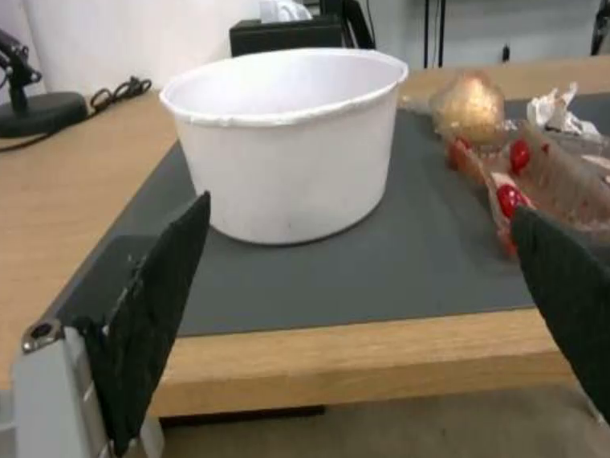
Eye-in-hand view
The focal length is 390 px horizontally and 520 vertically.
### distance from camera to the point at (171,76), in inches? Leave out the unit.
32

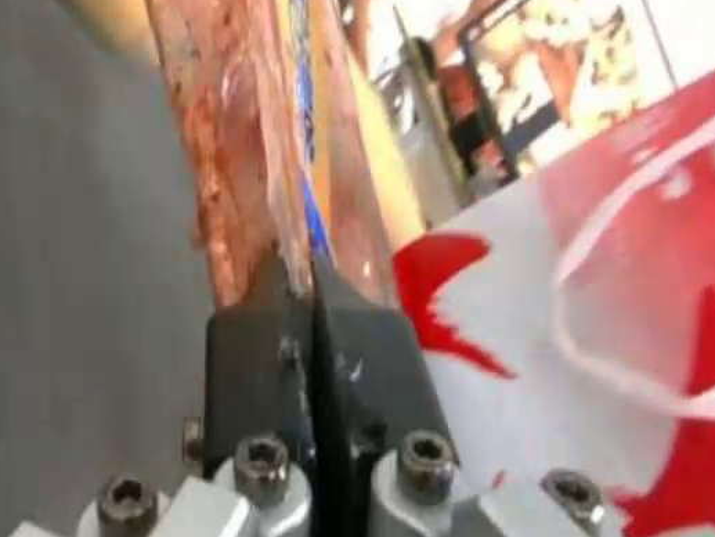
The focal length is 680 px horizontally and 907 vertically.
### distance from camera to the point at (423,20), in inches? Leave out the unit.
81

